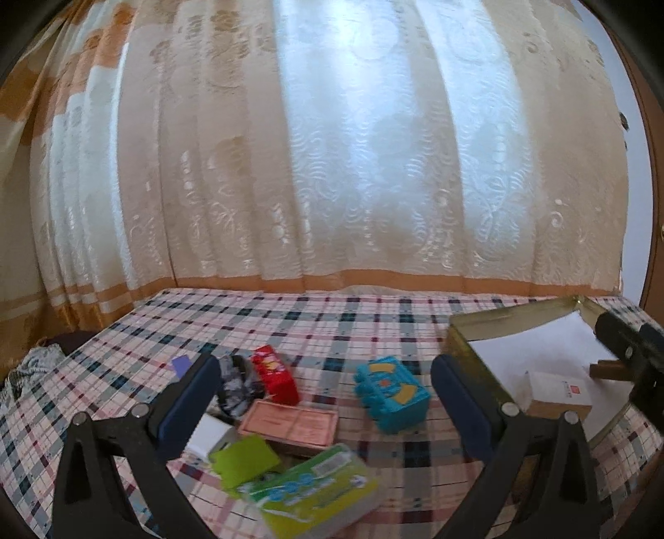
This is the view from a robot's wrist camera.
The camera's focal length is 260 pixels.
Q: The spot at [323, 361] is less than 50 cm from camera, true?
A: yes
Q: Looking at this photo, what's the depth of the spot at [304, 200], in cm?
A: 38.4 cm
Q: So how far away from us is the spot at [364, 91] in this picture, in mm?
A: 331 mm
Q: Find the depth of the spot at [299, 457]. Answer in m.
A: 0.160 m
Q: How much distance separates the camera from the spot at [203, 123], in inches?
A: 14.1 in
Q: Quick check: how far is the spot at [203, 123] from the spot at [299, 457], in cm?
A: 50.9 cm
